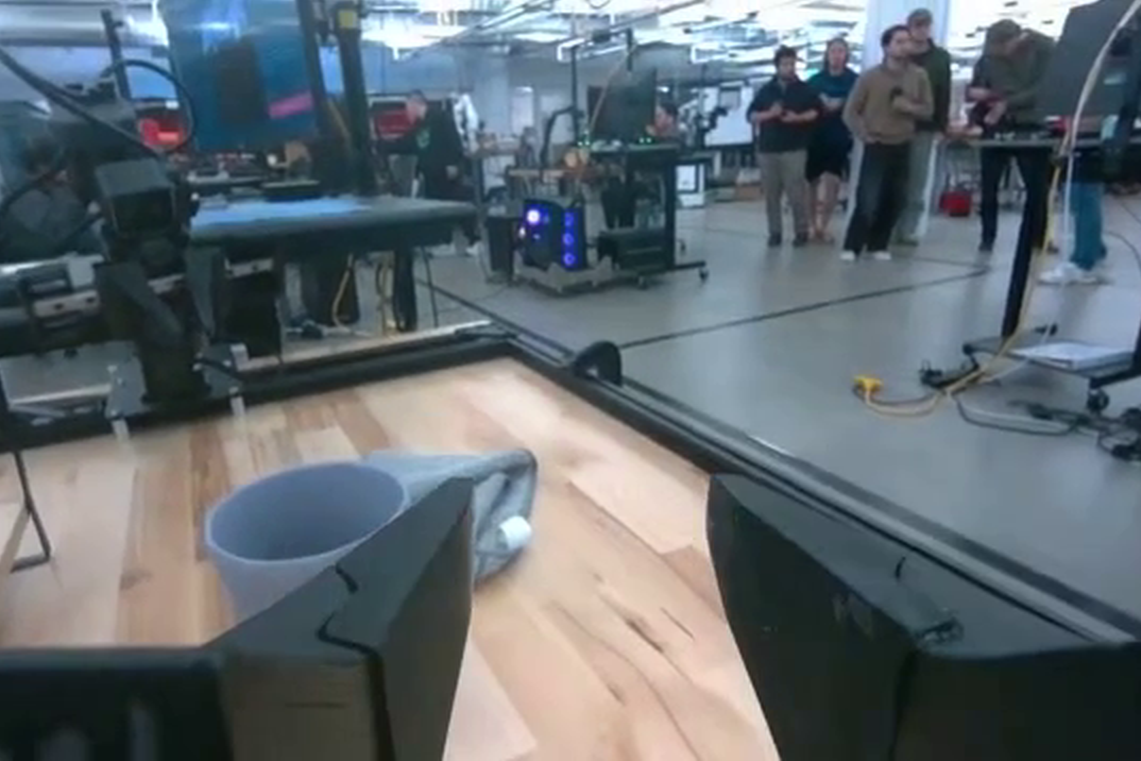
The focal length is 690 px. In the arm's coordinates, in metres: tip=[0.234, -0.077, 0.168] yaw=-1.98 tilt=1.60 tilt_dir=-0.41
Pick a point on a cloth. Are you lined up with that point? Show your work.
Cloth: pixel (502, 472)
Where the gripper would land, going straight down: below the picture
Gap right in the picture ≈ -0.027 m
Gap up in the picture ≈ 0.362 m
Picture right, in the arm's axes = (cos(yaw), sin(yaw)) = (cos(-1.98), sin(-1.98)) = (-0.398, -0.917)
Picture up, in the arm's axes = (-sin(yaw), cos(yaw)) = (0.917, -0.398)
Move = gap right × picture right + gap up × picture up = -0.027 × (-0.398, -0.917) + 0.362 × (0.917, -0.398) = (0.343, -0.119) m
Goal = tip + move = (0.234, -0.077) + (0.343, -0.119) = (0.577, -0.196) m
Distance to move = √(0.343² + (-0.119)²) = 0.363 m
Lined up (within 0.02 m)? 0.363 ≥ 0.02, so no
